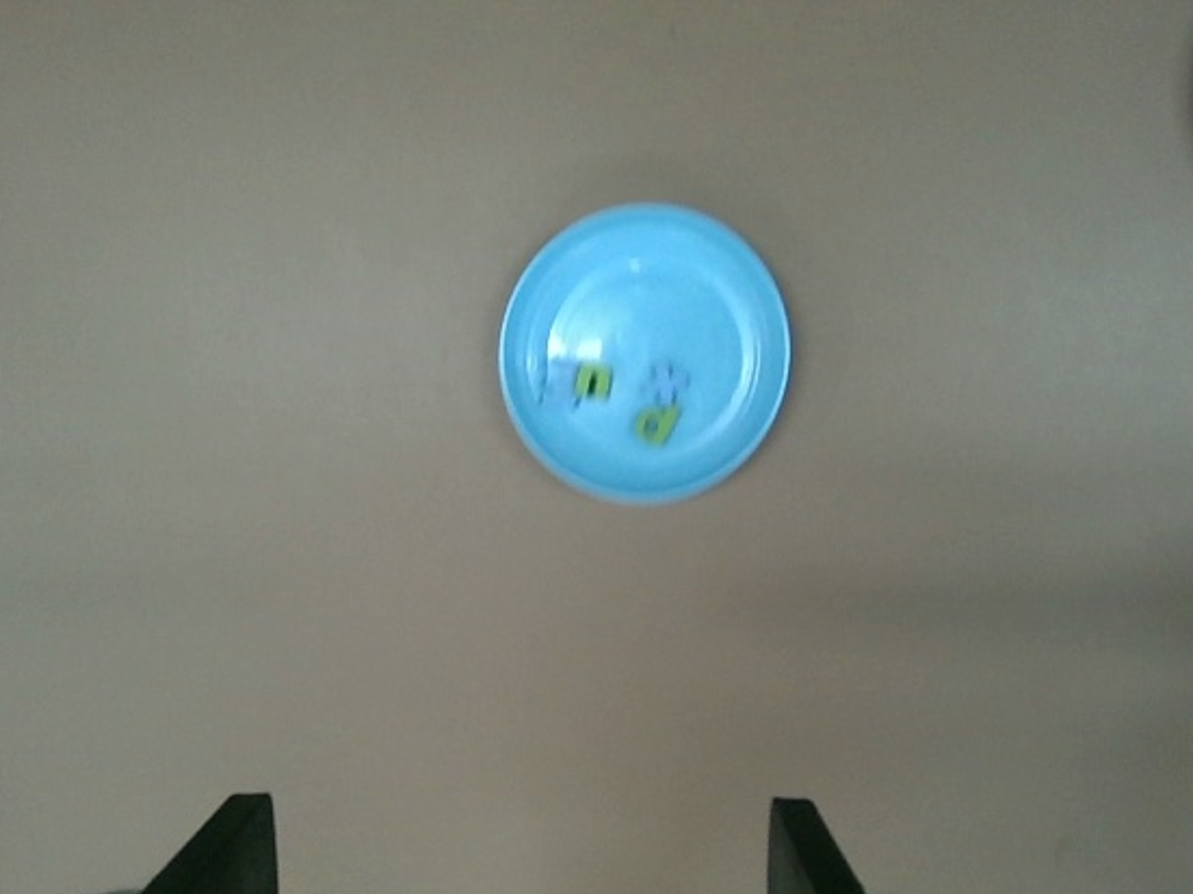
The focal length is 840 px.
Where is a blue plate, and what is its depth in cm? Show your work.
Pixel: (719, 269)
Endpoints: (645, 204), (645, 505)
Size in pixels = 505 - 204 = 301 px
Physical size: about 20.5 cm
Distance = focal length * physical size / size in pixels = 840 * 20.5 / 301 = 57.2 cm
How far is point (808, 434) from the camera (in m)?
0.595
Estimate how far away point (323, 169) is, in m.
0.601
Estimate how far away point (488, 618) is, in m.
0.643
